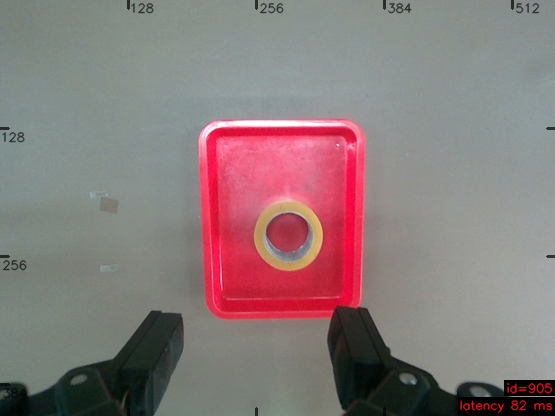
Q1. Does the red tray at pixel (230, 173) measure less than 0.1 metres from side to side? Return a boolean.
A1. False

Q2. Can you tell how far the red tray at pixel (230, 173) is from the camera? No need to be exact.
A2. Around 0.56 metres.

